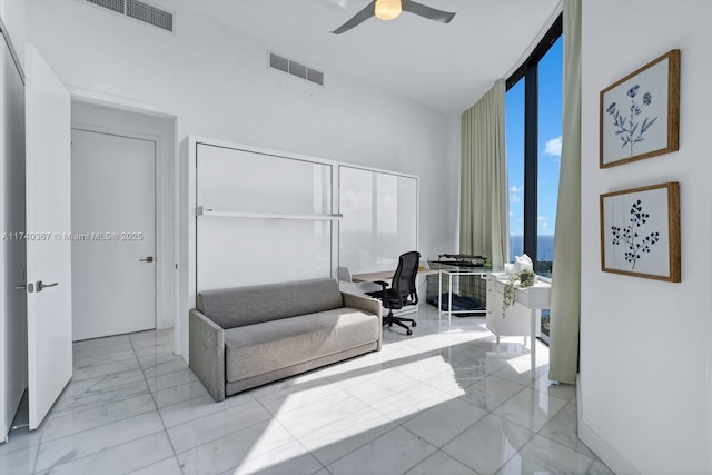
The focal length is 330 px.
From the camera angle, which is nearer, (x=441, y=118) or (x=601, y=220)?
(x=601, y=220)

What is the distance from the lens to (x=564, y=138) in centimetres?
283

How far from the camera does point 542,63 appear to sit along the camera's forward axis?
396cm

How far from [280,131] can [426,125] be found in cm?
281

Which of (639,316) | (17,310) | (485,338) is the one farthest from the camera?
(485,338)

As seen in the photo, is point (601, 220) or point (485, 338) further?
point (485, 338)

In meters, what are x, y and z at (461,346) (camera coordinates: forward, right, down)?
(3.72, 1.17, 1.22)

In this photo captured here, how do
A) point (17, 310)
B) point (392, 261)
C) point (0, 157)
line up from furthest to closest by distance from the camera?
point (392, 261) → point (17, 310) → point (0, 157)

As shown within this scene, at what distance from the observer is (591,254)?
1965 millimetres

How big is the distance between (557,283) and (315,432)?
2.25m

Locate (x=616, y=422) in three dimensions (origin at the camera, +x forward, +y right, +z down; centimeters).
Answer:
(177, 139, 98)

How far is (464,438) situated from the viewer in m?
2.07

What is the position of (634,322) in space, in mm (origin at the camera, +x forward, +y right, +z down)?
(1656, 1386, 421)

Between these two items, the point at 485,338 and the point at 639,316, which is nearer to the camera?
the point at 639,316

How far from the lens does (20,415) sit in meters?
2.25

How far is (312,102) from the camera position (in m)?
4.31

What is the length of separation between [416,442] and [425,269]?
3.24 meters

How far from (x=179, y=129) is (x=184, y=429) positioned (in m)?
2.67

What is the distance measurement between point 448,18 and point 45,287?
11.4ft

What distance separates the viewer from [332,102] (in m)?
4.51

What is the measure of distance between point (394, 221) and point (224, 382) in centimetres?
310

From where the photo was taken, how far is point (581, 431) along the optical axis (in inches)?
80.9

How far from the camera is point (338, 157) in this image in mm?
4602
